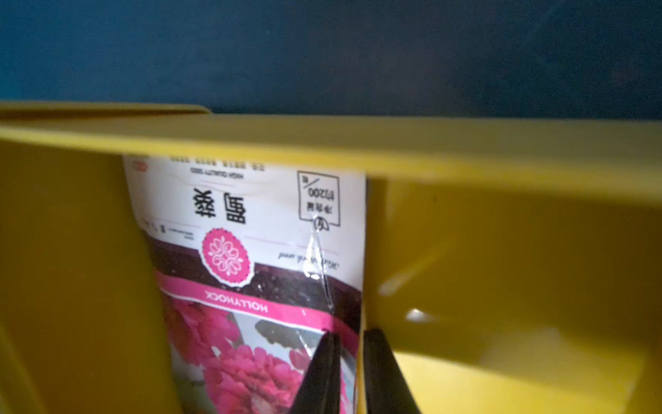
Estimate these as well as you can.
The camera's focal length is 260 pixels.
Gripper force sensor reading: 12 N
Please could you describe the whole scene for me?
A yellow container holds an upside-down packet printed with pink flowers and Chinese text. Two dark gripper fingertips reach in from the bottom edge, close to the packet's right side. A dark blue surface fills the top of the picture.

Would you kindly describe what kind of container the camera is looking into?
The camera is looking into a glossy yellow bin or box.

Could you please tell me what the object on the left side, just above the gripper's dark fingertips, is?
It is a packet of hollyhock seeds, shown upside down in this view.

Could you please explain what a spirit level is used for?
A spirit level is used to check whether a surface is perfectly horizontal or vertical.

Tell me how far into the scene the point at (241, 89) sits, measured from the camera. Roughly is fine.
4 inches

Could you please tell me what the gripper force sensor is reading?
It reads 12 N.

